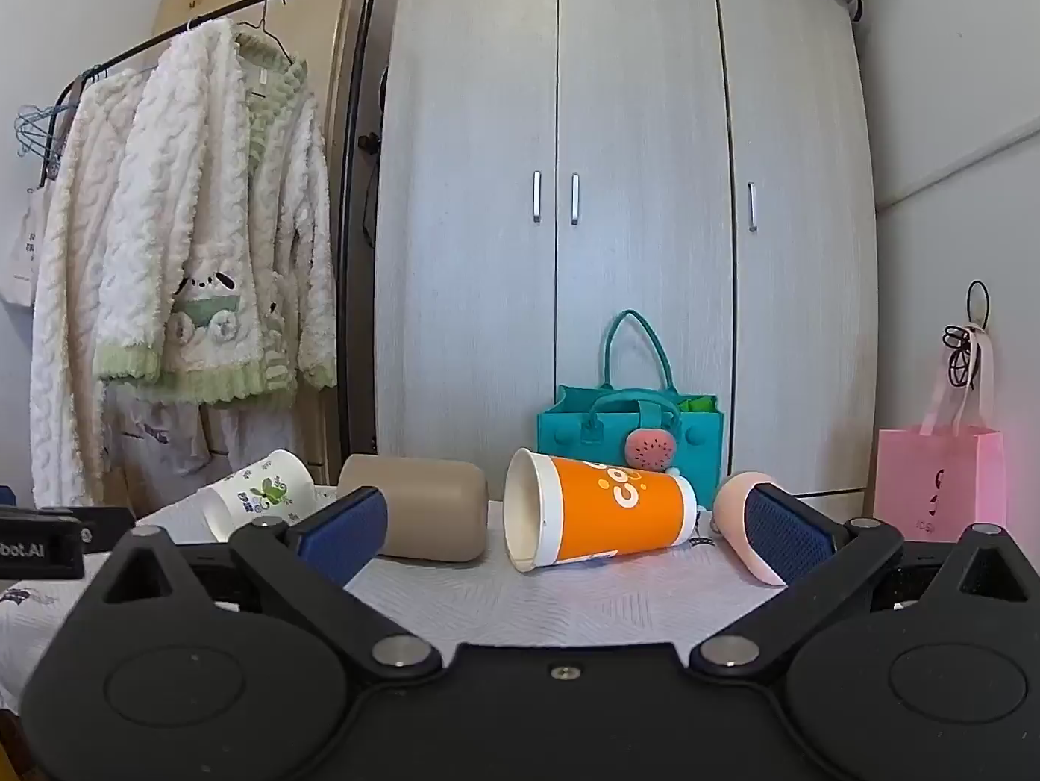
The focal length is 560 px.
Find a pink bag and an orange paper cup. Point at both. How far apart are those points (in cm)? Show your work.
Pink bag: pixel (939, 478), depth ~ 72.9 cm
Orange paper cup: pixel (562, 509), depth ~ 35.9 cm
Difference across the image ~ 60.9 cm
Depth difference = 72.9 - 35.9 = 37.0 cm
Distance = sqrt(difference across the image**2 + depth difference**2) = sqrt(60.9**2 + 37.0**2) = 71.3 cm
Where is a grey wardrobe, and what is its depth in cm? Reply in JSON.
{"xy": [603, 135], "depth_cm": 100.8}
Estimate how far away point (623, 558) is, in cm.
40.4
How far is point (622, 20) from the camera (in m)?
0.989
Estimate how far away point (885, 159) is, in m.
1.014
